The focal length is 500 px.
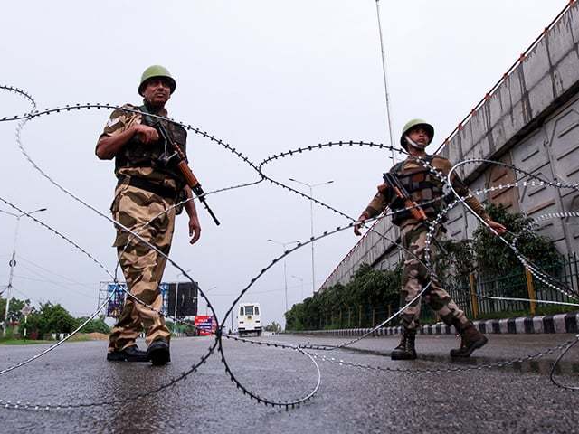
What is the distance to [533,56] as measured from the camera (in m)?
10.4

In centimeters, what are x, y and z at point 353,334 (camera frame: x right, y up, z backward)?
(245, -453, -1903)

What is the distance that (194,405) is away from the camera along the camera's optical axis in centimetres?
173

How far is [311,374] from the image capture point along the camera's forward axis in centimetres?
272

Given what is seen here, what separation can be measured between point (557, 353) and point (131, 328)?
303cm

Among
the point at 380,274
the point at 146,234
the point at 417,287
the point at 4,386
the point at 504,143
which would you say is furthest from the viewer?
the point at 380,274

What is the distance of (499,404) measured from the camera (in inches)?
62.6

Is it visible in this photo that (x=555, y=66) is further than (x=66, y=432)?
Yes

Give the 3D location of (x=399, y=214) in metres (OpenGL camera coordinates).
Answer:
(0.89, 0.02, -4.03)

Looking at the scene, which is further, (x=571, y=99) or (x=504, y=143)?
(x=504, y=143)

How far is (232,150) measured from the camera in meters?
2.12

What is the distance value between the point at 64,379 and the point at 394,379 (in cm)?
172

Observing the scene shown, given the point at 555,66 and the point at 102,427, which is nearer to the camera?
the point at 102,427

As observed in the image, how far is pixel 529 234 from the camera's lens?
1026cm

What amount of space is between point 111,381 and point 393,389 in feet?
4.42

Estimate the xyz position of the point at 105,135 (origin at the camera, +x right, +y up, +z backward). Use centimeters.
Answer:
(-119, 53, -323)

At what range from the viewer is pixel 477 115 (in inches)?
521

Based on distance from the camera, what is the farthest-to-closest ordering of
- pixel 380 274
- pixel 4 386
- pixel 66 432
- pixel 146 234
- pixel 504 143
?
pixel 380 274
pixel 504 143
pixel 146 234
pixel 4 386
pixel 66 432

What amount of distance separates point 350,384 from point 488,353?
2101 millimetres

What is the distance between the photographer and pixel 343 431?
1285mm

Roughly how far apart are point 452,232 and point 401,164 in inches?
469

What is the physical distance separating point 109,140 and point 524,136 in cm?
1063

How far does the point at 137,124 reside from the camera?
3.08 metres
